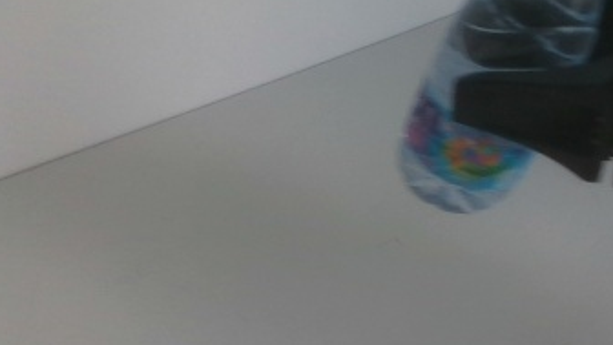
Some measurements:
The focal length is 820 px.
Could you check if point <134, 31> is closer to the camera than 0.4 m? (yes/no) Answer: no
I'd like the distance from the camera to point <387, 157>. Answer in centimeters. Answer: Somewhere near 60.5 cm.
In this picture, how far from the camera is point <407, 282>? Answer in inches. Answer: It's 19.9 in away.
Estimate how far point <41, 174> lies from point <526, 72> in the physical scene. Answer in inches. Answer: Around 15.9 in, point to point.
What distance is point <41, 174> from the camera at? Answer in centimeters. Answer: 62.2 cm.
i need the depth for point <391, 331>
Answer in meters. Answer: Estimated at 0.476 m.
